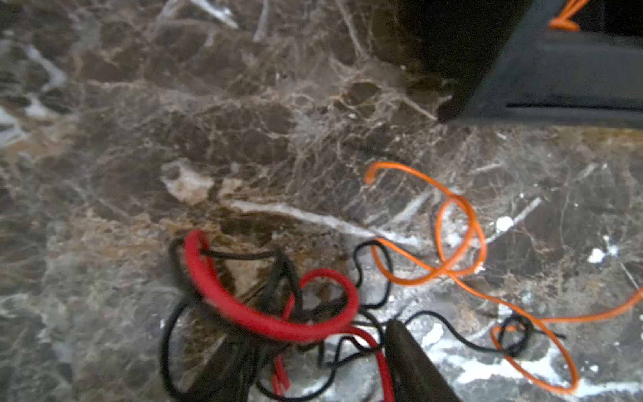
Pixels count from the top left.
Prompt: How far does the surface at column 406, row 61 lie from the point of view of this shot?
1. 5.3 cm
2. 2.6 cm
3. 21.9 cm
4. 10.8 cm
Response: 4. 10.8 cm

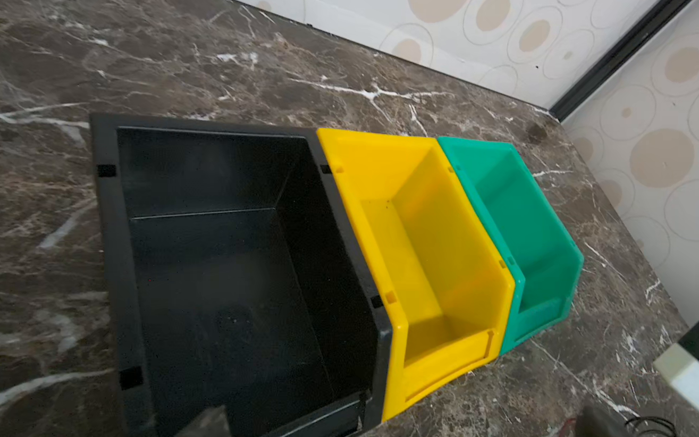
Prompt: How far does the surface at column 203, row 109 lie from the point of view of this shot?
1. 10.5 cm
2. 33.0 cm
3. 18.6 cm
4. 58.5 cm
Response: 2. 33.0 cm

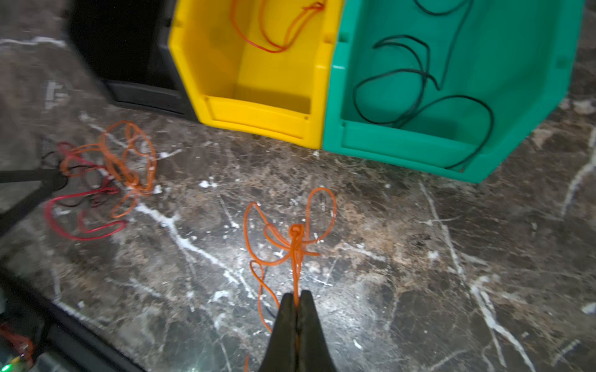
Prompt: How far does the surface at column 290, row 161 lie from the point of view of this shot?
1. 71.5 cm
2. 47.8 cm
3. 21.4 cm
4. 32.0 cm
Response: 3. 21.4 cm

